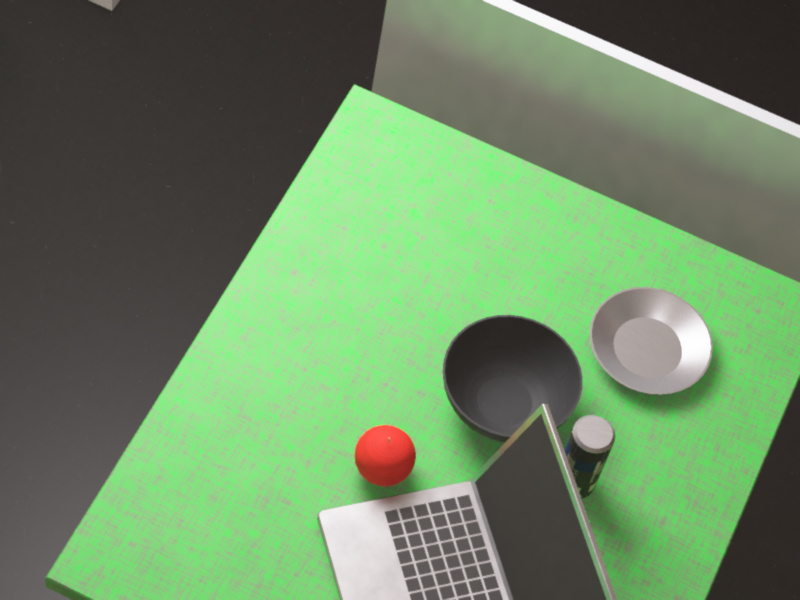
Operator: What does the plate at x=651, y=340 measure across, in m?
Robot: 0.16 meters
